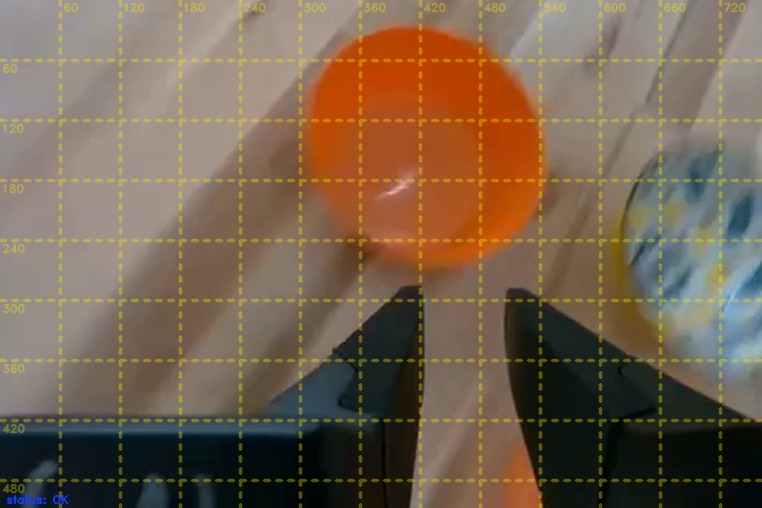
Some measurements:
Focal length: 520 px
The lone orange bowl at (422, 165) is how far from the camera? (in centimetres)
Approx. 28.6 centimeters.
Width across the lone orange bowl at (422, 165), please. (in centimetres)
Approx. 12.0 centimeters.
